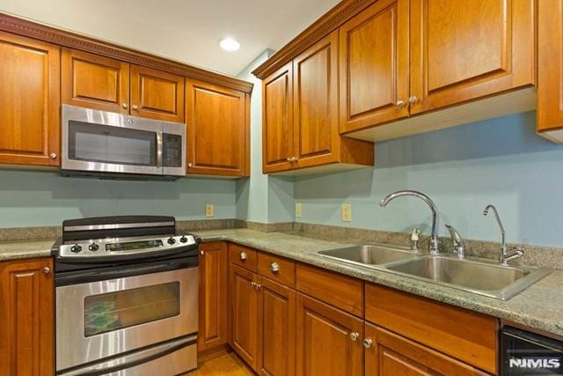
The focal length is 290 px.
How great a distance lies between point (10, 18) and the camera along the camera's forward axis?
1.74 meters

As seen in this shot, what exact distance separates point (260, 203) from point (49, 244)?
1.48 metres

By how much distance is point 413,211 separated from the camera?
1.68 m

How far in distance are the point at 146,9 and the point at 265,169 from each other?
138 centimetres

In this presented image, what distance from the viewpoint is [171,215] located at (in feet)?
8.47

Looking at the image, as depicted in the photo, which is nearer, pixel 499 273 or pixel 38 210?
pixel 499 273

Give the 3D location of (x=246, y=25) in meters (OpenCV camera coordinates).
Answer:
(-0.26, -1.20, 2.14)

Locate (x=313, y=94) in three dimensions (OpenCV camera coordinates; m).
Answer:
(0.21, -0.61, 1.90)

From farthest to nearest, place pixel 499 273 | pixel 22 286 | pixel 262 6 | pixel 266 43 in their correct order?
1. pixel 266 43
2. pixel 262 6
3. pixel 22 286
4. pixel 499 273

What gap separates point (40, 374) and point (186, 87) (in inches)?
82.0

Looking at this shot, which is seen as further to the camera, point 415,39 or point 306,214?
point 306,214

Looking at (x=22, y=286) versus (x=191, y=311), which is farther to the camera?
(x=191, y=311)

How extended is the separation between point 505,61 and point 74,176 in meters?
2.67

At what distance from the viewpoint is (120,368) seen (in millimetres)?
1755

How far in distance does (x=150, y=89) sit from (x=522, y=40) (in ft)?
7.29

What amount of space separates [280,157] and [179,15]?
3.97ft

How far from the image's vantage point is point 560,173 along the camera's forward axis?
46.0 inches

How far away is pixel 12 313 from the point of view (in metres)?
1.53

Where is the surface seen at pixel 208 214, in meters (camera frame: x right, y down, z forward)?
(-0.70, 0.25, 2.78)

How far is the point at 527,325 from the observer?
73 cm

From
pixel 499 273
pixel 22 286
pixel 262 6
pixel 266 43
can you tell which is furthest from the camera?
pixel 266 43

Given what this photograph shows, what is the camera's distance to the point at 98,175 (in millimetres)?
2201

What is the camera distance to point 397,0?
1371 millimetres
